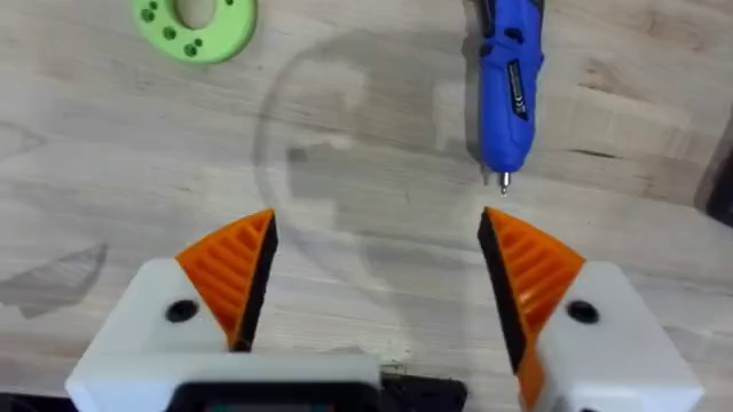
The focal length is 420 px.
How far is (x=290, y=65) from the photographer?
1.177 feet

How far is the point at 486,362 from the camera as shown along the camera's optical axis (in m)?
0.469

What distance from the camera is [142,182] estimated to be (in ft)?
1.221

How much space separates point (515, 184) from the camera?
412mm

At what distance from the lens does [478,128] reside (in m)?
0.392

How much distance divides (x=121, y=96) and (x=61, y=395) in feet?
1.022

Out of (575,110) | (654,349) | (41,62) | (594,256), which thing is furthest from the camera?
(594,256)

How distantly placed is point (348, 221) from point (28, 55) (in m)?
0.295

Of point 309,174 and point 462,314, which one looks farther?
point 462,314

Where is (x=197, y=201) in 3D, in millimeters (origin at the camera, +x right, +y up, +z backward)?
(-159, -2, -382)

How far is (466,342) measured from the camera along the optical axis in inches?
18.04

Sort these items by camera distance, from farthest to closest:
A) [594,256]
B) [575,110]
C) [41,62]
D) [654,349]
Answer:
[594,256] → [575,110] → [41,62] → [654,349]

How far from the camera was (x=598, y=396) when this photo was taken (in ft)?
0.318

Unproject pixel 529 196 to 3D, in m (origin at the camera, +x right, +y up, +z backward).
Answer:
(0.157, 0.004, -0.417)

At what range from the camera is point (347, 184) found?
393mm

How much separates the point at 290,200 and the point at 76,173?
18.5 cm

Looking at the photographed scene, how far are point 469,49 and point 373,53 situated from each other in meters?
0.085

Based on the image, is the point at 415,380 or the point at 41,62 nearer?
the point at 41,62

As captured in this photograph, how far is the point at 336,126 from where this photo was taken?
1.237 ft

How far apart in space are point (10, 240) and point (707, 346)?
74.6 centimetres

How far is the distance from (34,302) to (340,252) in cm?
29.0

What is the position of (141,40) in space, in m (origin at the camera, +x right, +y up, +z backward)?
(-0.188, 0.130, -0.341)

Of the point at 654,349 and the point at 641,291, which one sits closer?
the point at 654,349
